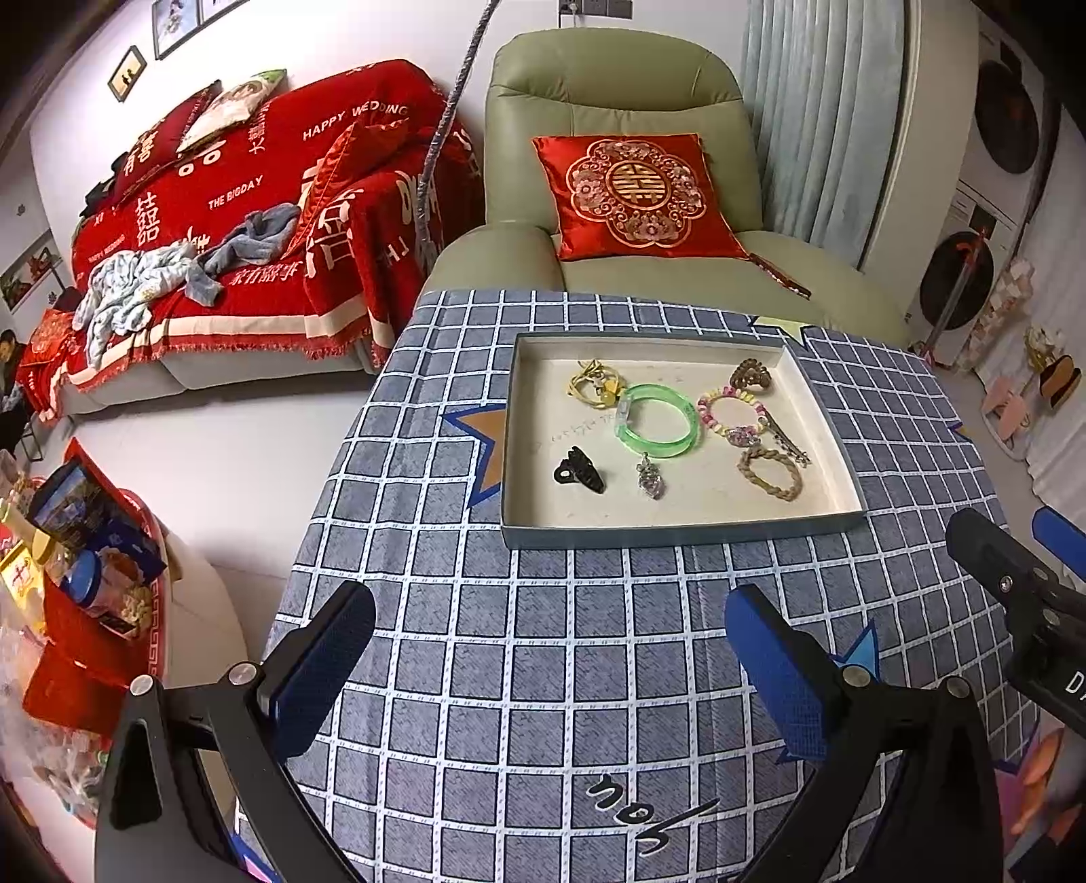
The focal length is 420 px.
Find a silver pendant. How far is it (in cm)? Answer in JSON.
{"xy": [651, 478], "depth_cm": 32.4}
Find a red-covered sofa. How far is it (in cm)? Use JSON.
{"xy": [254, 164], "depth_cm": 95.1}
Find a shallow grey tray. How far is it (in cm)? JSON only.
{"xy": [679, 533], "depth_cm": 27.4}
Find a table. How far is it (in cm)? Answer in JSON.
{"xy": [543, 679], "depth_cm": 24.1}
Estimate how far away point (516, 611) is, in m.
0.269
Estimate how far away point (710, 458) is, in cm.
33.7
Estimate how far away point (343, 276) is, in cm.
76.1
